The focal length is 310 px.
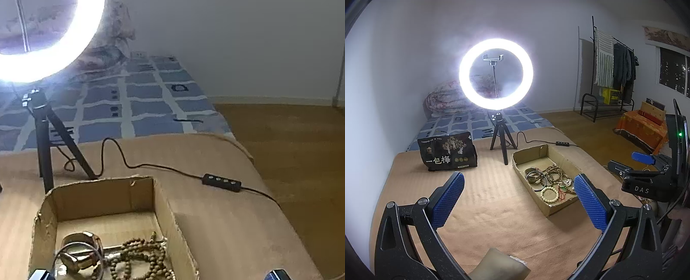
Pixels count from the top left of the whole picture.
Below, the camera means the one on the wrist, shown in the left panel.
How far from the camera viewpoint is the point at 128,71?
1365 mm

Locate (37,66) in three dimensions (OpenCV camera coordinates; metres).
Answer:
(-0.200, -0.116, 0.433)

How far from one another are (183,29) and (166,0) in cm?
18.8

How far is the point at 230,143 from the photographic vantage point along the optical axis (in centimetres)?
71.3

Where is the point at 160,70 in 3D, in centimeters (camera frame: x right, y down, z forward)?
(-5.2, -31.5, 139.7)

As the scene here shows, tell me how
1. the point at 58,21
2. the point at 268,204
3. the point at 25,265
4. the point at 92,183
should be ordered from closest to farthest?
the point at 25,265, the point at 92,183, the point at 268,204, the point at 58,21

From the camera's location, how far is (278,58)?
1.832 m

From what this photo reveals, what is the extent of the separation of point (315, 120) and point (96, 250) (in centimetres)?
170.0

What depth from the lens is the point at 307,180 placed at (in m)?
1.172

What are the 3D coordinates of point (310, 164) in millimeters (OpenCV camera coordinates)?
(611, 90, 1291)

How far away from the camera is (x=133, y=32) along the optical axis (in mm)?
1203

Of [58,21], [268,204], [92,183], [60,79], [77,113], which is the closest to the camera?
[92,183]

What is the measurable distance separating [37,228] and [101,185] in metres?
0.121

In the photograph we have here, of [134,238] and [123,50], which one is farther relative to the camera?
[123,50]

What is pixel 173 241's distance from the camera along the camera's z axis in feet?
1.242

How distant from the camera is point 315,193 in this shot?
3.597 feet

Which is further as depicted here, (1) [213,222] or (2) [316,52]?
(2) [316,52]

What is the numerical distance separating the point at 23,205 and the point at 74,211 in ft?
0.398

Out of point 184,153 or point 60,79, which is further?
point 60,79

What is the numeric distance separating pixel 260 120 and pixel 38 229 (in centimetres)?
150.3

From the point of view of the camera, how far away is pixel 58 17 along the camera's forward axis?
109.7cm

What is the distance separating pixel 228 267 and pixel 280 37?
1702mm

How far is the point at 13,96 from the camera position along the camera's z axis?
1113mm
